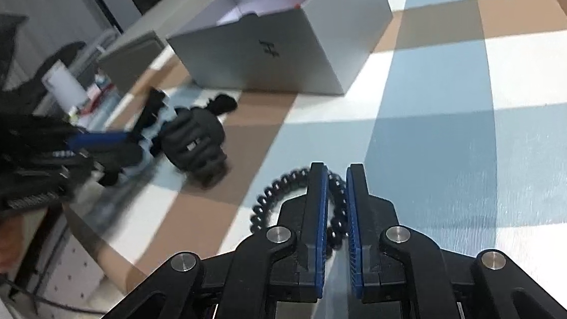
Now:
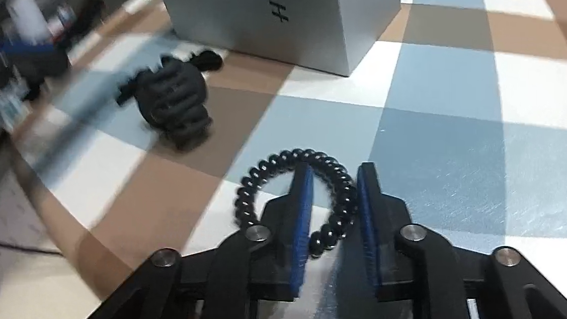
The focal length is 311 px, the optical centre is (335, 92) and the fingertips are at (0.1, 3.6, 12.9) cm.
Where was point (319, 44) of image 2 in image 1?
[312, 70]
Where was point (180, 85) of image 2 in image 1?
[193, 130]
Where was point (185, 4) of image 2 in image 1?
[197, 56]
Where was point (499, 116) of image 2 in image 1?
[490, 105]
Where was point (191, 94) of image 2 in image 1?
[204, 136]
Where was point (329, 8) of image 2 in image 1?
[308, 36]
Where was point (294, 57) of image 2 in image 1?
[296, 86]
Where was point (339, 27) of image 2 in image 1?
[321, 51]
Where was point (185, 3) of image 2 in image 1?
[196, 55]
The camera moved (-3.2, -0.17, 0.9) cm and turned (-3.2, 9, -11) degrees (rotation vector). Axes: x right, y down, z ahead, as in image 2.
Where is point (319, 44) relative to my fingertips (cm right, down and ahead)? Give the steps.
In image 1: (312, 70)
Lens distortion: small
With the camera's turn undone = (312, 70) rotated by (3.2, -9, 11) degrees = (268, 43)
Disparity in x = 268 - 319 = -51 px
Pixels from centre = 268 - 335 = -67 px
Depth = (focal length × move right - pixels from centre × move ahead) / disparity = (311 × (-3.2) - (-67) × 0.9) / (-51) = (-995.2 - (-60.3)) / (-51) = -934.9 / (-51) = 18.3 cm
Right of the camera = (x - centre x) × depth / focal length = (319 - 335) × 18.3 / 311 = -0.9 cm
Down from the camera = (y - centre y) × depth / focal length = (44 - 92) × 18.3 / 311 = -2.8 cm
Offset = (right, down, depth) - fingertips = (-0.9, -2.8, 18.3) - (0.1, 3.6, 12.9) = (-1.0, -6.4, 5.4) cm
Would closing now pinch that exact spot? no
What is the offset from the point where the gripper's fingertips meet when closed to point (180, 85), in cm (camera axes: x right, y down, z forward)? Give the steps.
In image 1: (193, 130)
Lens distortion: large, but it has little effect on this depth
With the camera's turn undone = (193, 130) rotated by (3.2, -9, 11) degrees = (126, 80)
Disparity in x = 126 - 180 = -54 px
Pixels from centre = 126 - 335 = -209 px
Depth = (focal length × move right - pixels from centre × move ahead) / disparity = (311 × (-3.2) - (-209) × 0.9) / (-54) = (-995.2 - (-188.1)) / (-54) = -807.1 / (-54) = 14.9 cm
Right of the camera ≈ -8.2 cm
Down from the camera ≈ -0.4 cm
Offset = (right, down, depth) - fingertips = (-8.2, -0.4, 14.9) - (0.1, 3.6, 12.9) = (-8.3, -4.0, 2.0) cm
Would closing now pinch that exact spot? no
